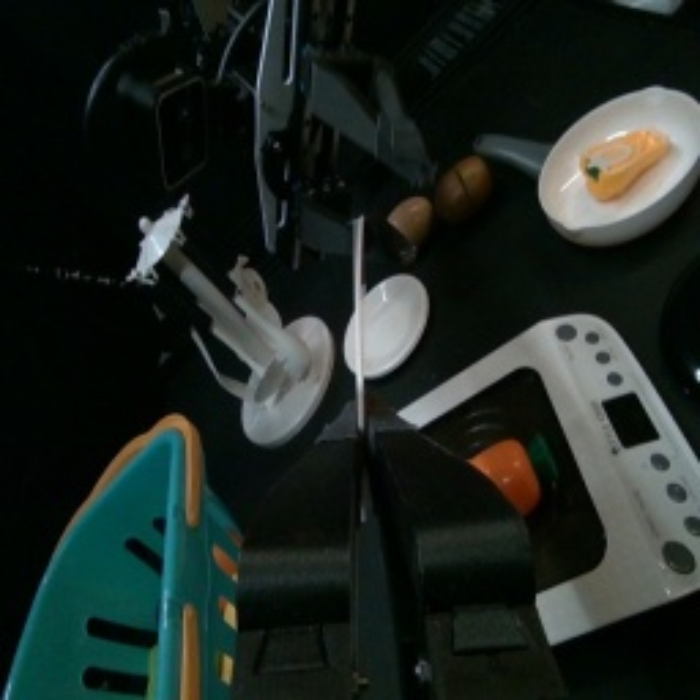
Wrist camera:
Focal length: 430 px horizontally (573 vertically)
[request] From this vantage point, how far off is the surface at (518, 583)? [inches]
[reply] 2.8 inches
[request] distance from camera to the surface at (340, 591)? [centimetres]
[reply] 7.0 centimetres
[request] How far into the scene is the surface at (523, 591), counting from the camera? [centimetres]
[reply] 7.1 centimetres
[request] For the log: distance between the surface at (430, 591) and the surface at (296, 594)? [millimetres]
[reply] 22 millimetres
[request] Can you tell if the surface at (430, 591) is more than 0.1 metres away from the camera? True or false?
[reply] False
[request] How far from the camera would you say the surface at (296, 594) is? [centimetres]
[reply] 7.0 centimetres
